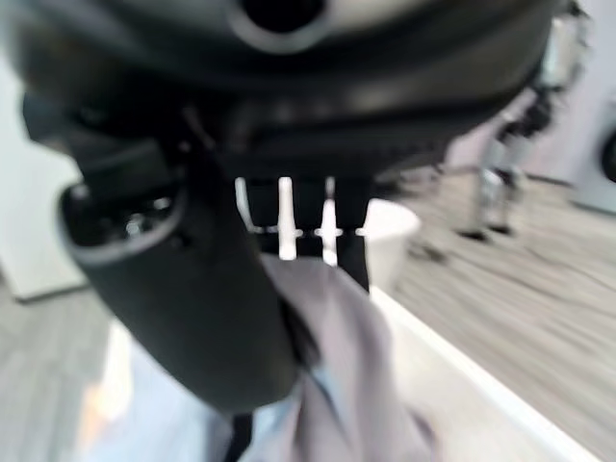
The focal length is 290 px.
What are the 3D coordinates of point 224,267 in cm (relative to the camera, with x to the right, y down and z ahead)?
(-1.9, 0.6, 6.6)

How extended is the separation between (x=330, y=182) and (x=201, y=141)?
0.07 m

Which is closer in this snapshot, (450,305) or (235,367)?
(235,367)

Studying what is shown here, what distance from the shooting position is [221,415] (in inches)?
5.99

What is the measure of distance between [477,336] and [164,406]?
3.353ft

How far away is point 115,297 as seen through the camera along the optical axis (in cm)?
6.3

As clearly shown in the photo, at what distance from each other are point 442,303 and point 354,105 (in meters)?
1.16

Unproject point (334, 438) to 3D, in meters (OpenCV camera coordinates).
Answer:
(0.009, 0.066, 0.097)

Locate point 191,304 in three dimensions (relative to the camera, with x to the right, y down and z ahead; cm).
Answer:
(-2.6, 1.4, 6.5)

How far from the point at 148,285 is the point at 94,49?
1.66 inches

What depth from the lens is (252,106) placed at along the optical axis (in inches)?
2.02

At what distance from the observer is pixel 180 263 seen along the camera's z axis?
60 mm

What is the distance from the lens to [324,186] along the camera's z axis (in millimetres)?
123

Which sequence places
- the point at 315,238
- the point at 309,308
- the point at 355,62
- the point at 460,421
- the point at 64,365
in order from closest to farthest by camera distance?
the point at 355,62 → the point at 309,308 → the point at 315,238 → the point at 460,421 → the point at 64,365

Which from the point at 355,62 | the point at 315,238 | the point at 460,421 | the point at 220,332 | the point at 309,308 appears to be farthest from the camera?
the point at 460,421

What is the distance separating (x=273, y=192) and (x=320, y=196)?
60mm

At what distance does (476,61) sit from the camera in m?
0.05

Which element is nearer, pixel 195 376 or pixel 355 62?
pixel 355 62

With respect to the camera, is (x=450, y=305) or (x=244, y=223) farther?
(x=450, y=305)

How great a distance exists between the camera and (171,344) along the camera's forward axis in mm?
70

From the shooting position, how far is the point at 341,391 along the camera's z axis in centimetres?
9.8

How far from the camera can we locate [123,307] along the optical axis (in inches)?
2.54

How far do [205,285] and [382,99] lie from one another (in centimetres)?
5.2
